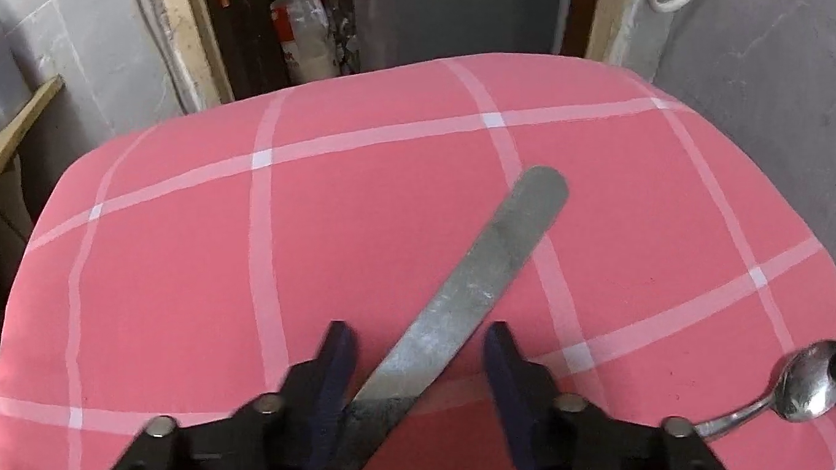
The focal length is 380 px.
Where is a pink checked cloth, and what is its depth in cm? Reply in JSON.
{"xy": [191, 261], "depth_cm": 13.1}
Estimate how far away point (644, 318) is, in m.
0.119
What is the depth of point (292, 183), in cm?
14.7
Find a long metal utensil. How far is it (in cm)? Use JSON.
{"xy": [504, 243], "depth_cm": 13.4}
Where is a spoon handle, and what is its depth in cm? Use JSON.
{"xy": [716, 426], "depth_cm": 9.2}
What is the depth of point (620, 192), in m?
0.146
